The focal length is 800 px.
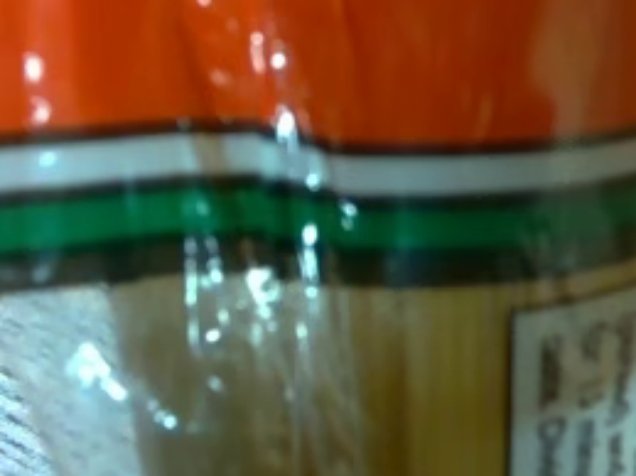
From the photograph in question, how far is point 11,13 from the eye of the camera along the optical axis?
8.8cm

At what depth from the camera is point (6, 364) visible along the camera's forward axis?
11.0cm

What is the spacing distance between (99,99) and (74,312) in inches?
1.01

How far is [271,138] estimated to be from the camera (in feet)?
0.283

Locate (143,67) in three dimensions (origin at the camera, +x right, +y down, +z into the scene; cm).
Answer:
(-1.8, -1.8, 8.7)

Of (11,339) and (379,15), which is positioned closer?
(379,15)

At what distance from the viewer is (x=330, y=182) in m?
0.085

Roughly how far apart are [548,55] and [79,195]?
54 millimetres

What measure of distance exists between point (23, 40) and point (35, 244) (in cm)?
2.3

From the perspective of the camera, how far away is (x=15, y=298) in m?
0.102

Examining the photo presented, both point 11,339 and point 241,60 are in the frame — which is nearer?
point 241,60

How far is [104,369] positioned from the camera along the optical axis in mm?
97

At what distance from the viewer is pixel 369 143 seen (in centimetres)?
8.5

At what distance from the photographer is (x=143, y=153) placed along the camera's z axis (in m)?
0.090

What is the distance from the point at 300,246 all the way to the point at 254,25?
24 millimetres

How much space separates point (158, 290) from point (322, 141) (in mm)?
25

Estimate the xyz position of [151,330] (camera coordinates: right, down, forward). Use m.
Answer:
(-0.018, 0.010, 0.092)

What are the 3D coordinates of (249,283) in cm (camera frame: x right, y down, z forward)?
(-0.7, 0.5, 8.8)

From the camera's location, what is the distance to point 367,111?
85mm

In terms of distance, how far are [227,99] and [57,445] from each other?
0.184 ft
